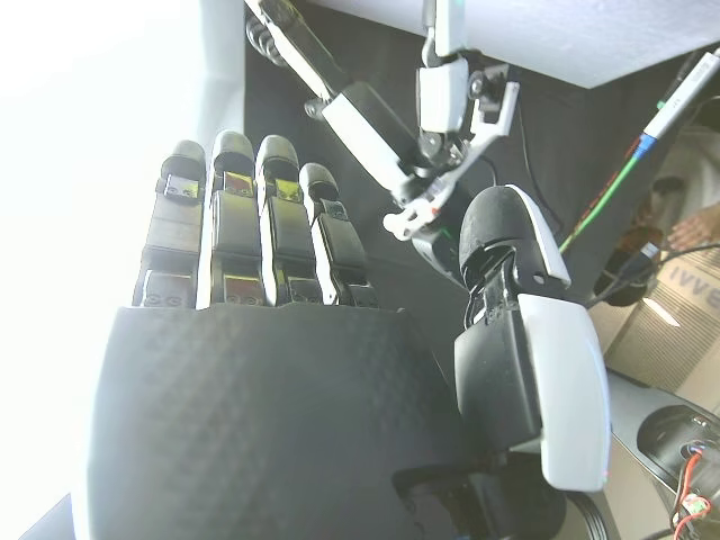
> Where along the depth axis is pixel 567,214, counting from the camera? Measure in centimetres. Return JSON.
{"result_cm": 107.6}
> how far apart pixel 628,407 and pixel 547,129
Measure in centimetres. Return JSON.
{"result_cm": 76.3}
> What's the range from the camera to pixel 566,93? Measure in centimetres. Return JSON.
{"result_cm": 88.3}
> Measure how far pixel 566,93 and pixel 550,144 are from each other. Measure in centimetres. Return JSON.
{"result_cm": 12.7}
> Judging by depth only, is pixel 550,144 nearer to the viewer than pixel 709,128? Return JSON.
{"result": true}
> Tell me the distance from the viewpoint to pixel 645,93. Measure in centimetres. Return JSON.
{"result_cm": 89.8}
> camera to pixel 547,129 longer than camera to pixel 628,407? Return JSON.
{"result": true}
